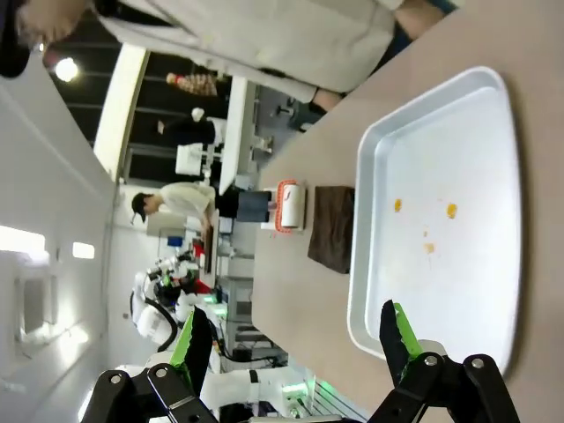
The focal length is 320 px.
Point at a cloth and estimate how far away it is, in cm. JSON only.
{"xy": [333, 213], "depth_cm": 63.8}
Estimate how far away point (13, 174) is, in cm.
202.3
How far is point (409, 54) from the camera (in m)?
0.454
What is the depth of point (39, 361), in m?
2.340
